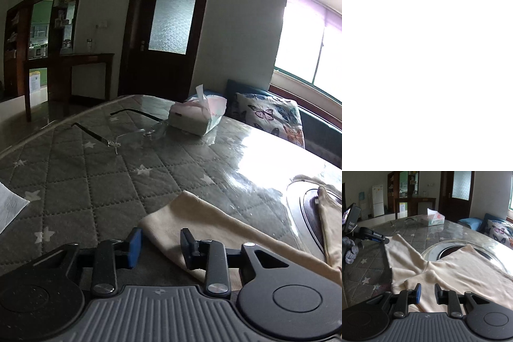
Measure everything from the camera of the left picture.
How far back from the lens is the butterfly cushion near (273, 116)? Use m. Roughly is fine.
About 1.39m
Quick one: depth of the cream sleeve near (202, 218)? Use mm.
About 200mm
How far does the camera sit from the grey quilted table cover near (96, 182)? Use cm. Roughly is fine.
About 23cm
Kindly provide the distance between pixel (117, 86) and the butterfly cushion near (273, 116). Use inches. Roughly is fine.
About 70in
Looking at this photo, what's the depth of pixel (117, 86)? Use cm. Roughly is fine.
About 219cm
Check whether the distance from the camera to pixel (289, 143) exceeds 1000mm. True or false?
False
